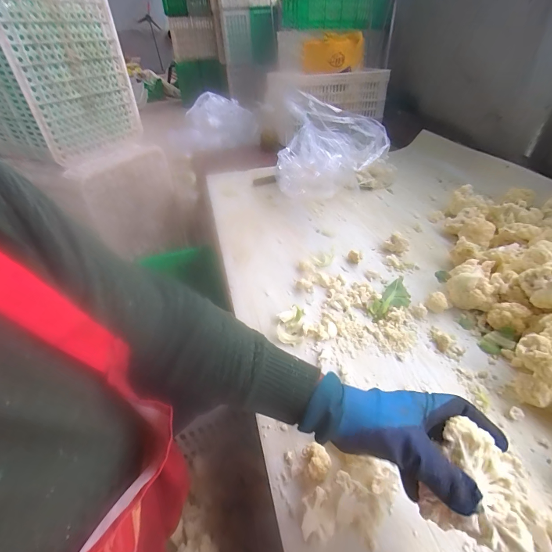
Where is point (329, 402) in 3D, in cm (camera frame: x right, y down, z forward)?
(5.4, 12.6, 31.1)

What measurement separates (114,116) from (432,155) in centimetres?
119.6

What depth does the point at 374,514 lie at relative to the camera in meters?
0.351

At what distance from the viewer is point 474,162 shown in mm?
1095

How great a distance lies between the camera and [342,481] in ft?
1.239

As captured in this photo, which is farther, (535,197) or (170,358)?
(535,197)

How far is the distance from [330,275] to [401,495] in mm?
475

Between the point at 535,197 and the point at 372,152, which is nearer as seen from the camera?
the point at 535,197

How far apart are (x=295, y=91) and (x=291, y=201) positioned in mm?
360

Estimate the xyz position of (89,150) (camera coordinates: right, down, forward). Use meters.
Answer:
(-0.616, -0.416, 1.030)

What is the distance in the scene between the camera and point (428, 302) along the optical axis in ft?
2.140

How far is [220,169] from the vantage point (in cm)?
153.3

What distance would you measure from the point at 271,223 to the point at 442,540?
859 mm

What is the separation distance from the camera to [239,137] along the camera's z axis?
5.695ft

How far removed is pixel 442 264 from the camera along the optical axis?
75.3 centimetres

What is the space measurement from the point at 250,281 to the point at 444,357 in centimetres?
45.4

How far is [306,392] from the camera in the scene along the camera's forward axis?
1.053 feet

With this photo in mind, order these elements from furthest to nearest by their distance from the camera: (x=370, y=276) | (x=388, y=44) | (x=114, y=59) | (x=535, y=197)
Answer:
(x=388, y=44)
(x=114, y=59)
(x=535, y=197)
(x=370, y=276)

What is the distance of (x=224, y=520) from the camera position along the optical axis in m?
0.578

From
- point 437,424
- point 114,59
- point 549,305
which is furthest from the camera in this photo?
point 114,59

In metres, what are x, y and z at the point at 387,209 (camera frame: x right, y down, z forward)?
(0.374, -0.221, 1.044)

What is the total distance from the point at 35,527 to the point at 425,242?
0.908 metres
